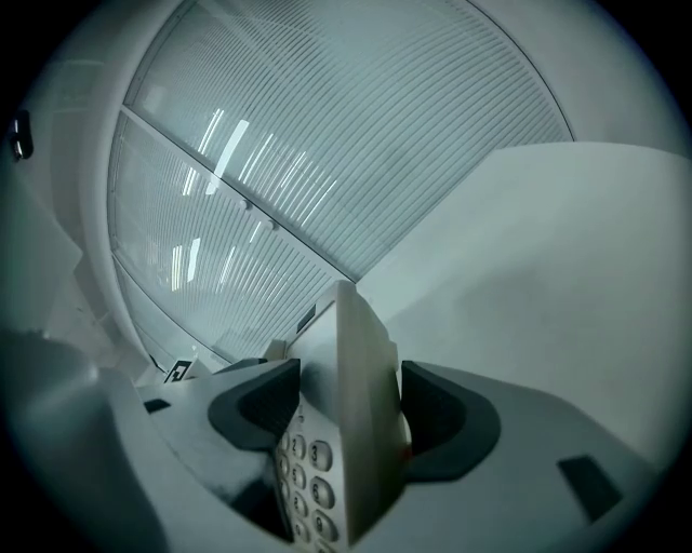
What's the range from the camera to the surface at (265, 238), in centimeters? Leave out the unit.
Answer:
50.4
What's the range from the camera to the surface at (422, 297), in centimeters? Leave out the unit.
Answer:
27.1
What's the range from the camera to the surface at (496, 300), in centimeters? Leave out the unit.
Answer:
15.6
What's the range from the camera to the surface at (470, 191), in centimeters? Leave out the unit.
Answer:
32.7
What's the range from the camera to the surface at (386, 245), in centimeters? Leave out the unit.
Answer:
50.3
